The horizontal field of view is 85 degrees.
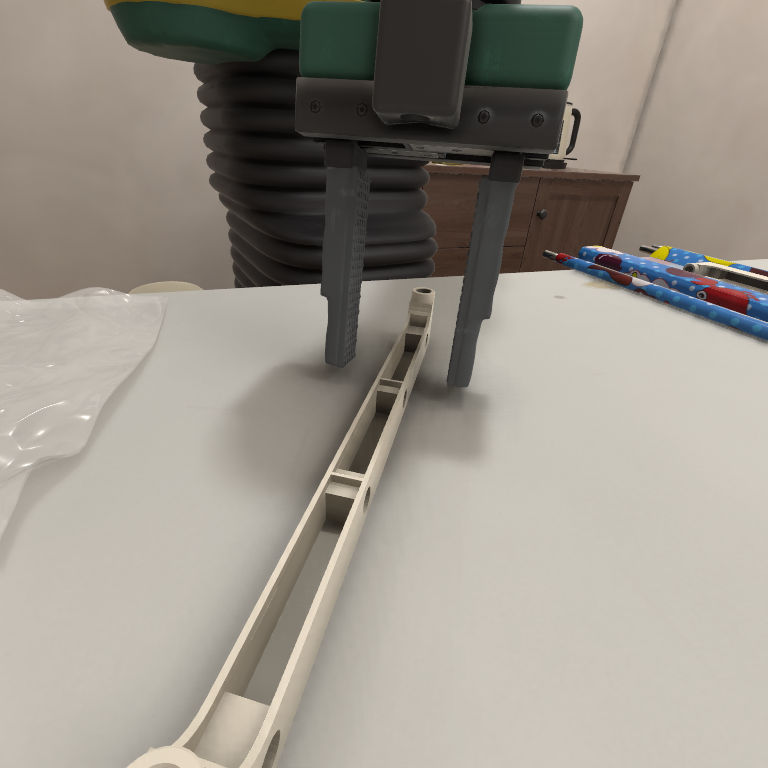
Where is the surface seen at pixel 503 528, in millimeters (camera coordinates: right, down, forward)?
(43, 52, 150)

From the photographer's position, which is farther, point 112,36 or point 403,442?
point 112,36

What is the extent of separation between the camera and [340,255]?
20.4cm

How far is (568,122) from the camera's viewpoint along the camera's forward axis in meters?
1.561

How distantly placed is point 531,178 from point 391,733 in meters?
1.660

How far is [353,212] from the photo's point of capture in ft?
0.649

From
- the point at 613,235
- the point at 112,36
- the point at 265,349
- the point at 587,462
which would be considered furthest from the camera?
the point at 613,235

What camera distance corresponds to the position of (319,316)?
316mm

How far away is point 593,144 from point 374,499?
92.83 inches

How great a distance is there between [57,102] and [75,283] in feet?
1.803

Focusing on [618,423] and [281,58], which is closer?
[618,423]

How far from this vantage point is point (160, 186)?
1422 millimetres

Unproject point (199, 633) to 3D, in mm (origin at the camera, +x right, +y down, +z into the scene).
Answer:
(-50, 68, 113)

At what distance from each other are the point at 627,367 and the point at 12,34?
173.6 cm

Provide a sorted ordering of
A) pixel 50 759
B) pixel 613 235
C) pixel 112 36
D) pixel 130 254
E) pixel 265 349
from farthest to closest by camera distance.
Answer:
pixel 613 235 > pixel 130 254 > pixel 112 36 > pixel 265 349 > pixel 50 759

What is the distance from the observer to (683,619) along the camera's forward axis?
0.125 m

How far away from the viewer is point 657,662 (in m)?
0.114

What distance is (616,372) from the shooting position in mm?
264

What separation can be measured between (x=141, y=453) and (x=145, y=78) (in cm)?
159.6

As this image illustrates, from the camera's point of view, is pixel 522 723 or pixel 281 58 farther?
pixel 281 58

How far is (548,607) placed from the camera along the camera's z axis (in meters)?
0.125

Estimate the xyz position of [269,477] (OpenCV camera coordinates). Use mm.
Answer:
(-46, 37, 166)

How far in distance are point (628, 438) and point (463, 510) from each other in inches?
4.06
